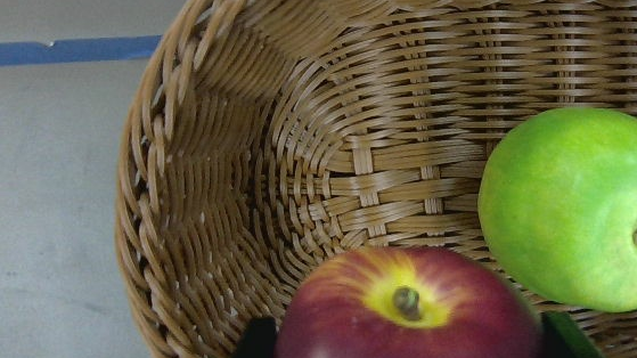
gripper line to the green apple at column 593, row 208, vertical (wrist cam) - 0.03m up.
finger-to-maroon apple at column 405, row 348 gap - 0.04m.
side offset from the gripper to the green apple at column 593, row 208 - 0.07m right.
